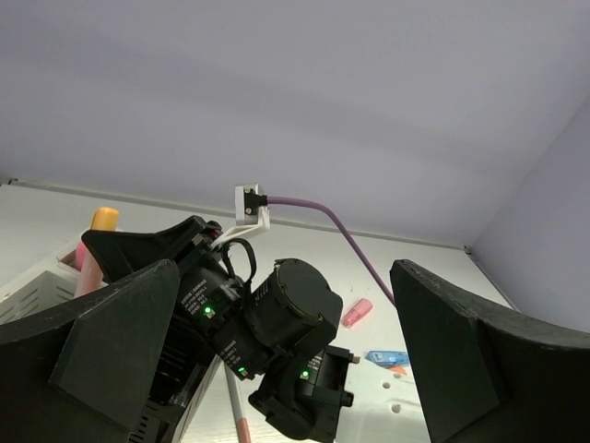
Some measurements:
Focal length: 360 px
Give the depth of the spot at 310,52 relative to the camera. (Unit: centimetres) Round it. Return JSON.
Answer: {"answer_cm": 66}
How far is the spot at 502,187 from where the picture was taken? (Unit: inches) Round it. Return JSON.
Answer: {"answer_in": 38}
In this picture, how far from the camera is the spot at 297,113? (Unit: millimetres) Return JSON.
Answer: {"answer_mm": 724}
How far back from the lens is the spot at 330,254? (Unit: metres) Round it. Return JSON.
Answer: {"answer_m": 0.80}
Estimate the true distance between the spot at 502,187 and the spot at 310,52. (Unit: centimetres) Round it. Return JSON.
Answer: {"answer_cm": 65}
